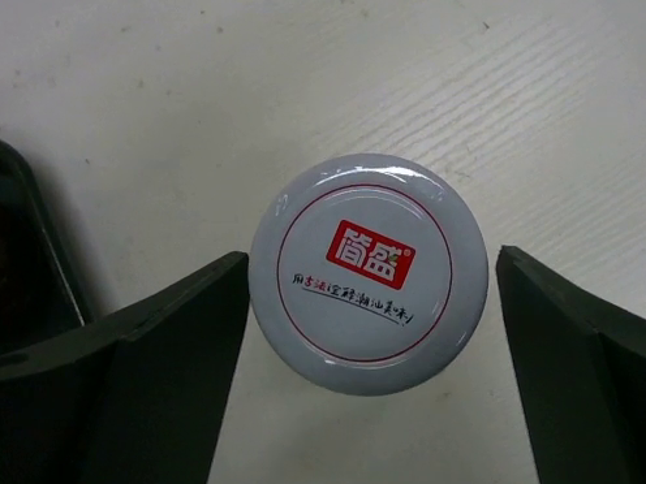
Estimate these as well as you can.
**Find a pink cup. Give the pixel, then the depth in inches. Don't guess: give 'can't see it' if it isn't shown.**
can't see it

